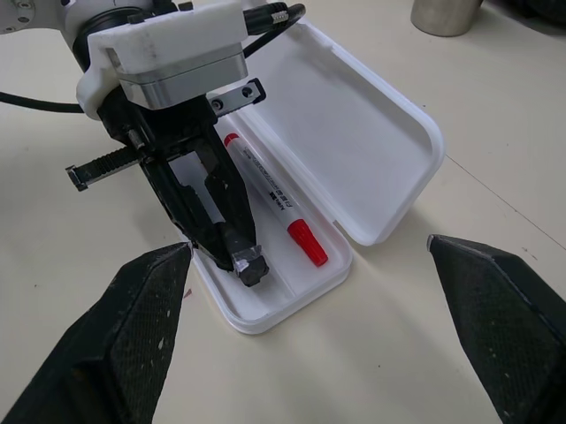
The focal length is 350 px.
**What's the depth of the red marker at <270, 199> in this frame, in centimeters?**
26.0 centimeters

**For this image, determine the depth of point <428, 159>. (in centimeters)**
18.2 centimeters

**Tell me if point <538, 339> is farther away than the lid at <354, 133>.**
no

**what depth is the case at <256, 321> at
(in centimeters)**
21.1 centimeters

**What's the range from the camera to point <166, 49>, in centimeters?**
12.2 centimeters

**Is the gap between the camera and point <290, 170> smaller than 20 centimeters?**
no

